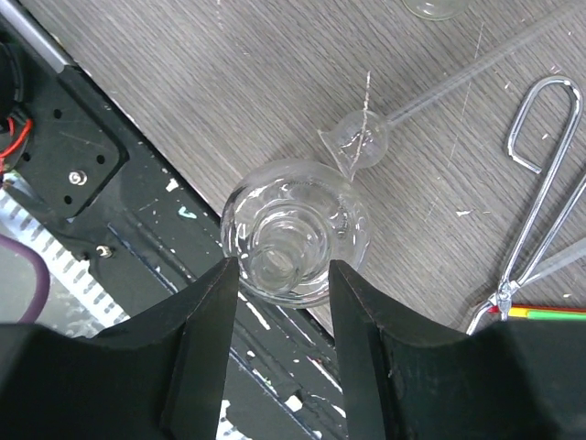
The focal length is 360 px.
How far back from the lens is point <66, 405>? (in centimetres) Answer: Approximately 4.1 cm.
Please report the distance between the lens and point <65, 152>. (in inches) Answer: Roughly 9.4 in.
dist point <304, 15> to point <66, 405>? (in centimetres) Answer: They're about 21.5 cm apart.
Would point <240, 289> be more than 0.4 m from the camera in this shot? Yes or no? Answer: No
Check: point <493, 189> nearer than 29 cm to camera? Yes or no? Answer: Yes
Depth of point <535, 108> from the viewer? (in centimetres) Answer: Estimated at 19.1 cm.
